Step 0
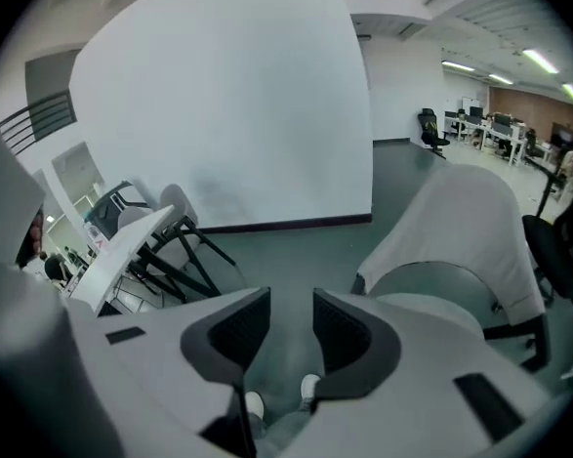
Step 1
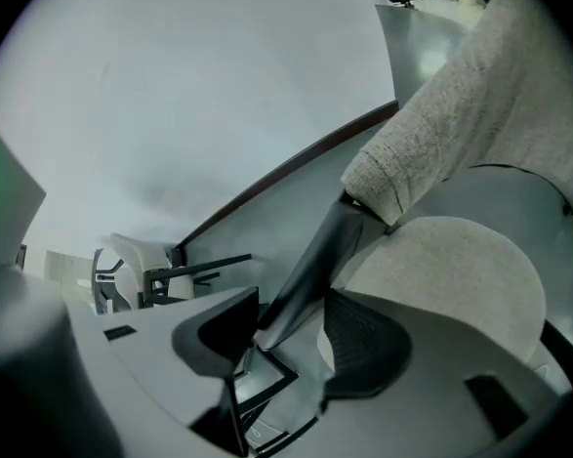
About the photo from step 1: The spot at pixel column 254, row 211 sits 1.040 m from the camera.
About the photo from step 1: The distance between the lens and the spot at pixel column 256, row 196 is 1.051 m.
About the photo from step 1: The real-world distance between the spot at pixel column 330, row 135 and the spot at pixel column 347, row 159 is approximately 0.152 m.
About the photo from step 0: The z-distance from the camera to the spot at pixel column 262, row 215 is 1.387 m.
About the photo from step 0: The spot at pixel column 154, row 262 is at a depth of 0.585 m.
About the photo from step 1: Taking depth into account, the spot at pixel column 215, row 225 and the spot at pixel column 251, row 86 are 1.182 m apart.
